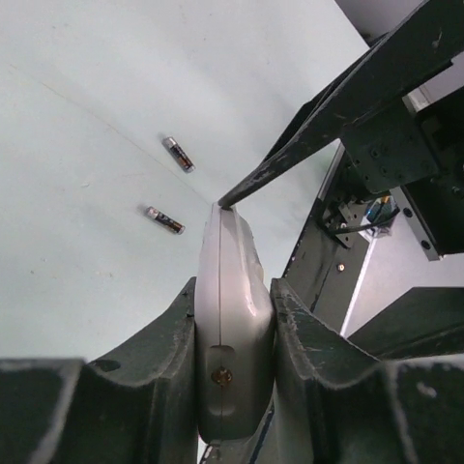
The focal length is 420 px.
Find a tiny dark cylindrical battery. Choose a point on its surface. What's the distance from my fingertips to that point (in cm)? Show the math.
Where the fingertips would meet: pixel (241, 286), depth ≈ 14.9 cm
Tiny dark cylindrical battery: pixel (169, 142), depth ≈ 43.6 cm
Ahead = object depth − fingertip depth = 43.6 − 14.9 = 28.7 cm
Right of the fingertips ≈ -7.8 cm
Down from the fingertips ≈ -11.3 cm
Total distance = √(ahead² + right² + down²) = √(28.7² + (-7.8)² + (-11.3)²) = 31.8 cm
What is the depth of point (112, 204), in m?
0.40
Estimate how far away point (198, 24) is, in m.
0.49
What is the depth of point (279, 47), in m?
0.56
